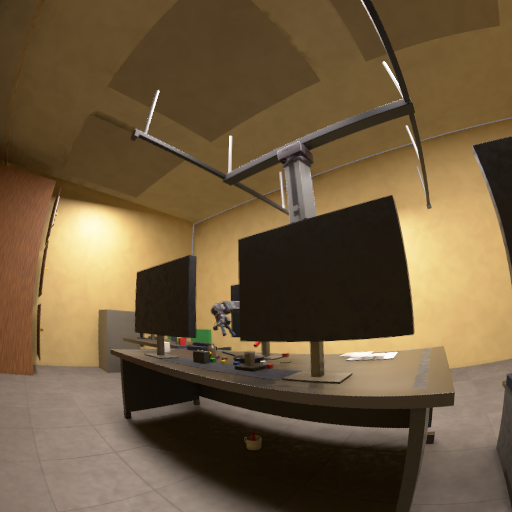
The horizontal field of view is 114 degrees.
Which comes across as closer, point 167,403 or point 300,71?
point 167,403

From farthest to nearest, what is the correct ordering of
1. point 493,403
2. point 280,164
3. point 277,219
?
point 277,219
point 280,164
point 493,403

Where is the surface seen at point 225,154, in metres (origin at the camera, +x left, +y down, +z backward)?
(0.560, -1.862, -4.445)

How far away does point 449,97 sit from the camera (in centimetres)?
264.6

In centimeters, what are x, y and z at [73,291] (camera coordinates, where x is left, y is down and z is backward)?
(382.1, 74.3, -440.8)

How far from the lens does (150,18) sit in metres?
1.757

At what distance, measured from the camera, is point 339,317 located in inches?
43.26

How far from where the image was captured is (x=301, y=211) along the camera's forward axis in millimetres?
1800

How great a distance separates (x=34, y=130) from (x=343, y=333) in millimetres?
5241

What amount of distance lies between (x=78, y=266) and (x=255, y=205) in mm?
4343

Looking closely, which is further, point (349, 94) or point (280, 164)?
point (280, 164)

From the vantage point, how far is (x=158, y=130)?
3638 millimetres

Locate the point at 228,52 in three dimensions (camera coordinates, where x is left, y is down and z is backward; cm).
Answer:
(31.7, -234.2, -230.0)

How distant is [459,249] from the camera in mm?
3190

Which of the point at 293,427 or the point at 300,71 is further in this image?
the point at 300,71

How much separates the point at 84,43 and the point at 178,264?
9.704 feet

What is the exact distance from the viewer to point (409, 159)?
3.926 metres

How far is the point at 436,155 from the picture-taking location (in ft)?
11.764

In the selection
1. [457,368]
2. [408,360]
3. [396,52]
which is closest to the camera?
[408,360]

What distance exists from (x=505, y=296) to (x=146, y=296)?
15.849 feet

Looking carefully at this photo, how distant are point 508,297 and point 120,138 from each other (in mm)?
6677

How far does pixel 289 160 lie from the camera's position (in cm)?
193.8

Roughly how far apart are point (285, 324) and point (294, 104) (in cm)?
328.1
